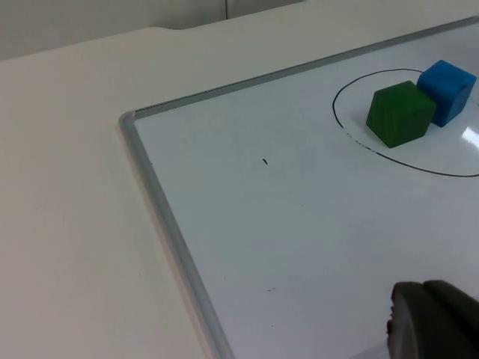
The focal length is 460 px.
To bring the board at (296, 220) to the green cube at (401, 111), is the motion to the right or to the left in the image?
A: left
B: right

B

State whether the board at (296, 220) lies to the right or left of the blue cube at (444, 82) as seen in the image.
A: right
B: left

B

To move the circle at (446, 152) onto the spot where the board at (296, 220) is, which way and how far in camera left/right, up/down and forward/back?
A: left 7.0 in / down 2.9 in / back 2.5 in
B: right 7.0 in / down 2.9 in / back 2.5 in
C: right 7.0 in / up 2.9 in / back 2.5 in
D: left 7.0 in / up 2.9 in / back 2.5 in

A

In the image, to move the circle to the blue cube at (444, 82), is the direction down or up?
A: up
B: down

A

